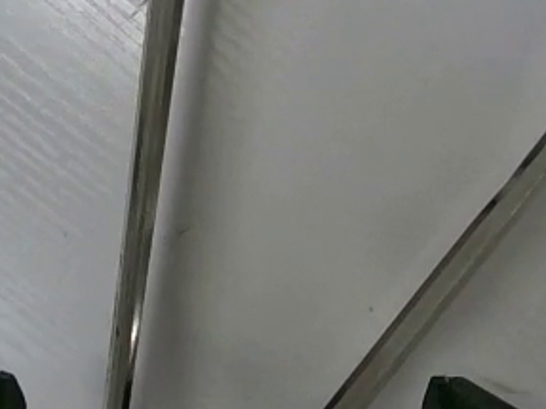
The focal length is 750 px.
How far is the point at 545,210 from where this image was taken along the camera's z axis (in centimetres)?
17.1

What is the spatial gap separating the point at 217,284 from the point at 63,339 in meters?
0.04

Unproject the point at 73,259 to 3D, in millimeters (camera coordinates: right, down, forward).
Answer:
(-48, 13, 179)

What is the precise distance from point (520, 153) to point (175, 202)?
7.9cm

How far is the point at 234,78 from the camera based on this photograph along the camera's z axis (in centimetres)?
17.3

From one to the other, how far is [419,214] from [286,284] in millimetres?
35

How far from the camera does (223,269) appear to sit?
17.7 centimetres

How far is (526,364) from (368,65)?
0.257 feet

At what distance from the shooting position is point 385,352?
176 millimetres

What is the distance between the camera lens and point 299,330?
0.581 ft

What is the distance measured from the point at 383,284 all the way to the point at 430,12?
61 millimetres

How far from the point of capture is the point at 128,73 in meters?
0.17

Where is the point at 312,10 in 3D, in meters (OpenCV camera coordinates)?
(0.009, -0.042, 0.170)

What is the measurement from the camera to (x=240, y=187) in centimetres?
17.5

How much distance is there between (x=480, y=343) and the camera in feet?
0.57

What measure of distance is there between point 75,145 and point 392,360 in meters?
0.09

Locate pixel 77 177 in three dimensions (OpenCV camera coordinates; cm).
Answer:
(-4.6, -0.6, 17.7)

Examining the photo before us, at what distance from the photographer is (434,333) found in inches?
6.89
